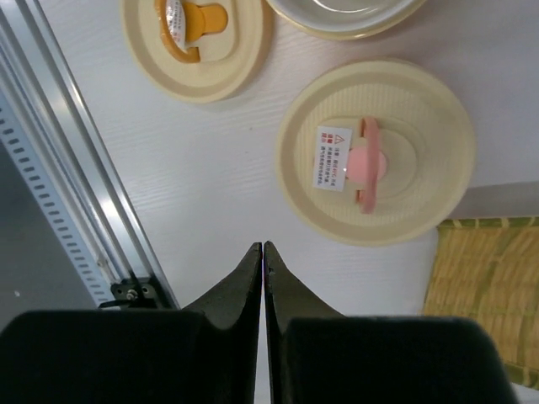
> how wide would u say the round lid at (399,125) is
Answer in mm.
Something like 111 mm.
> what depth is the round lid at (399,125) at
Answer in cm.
Roughly 18.6 cm.
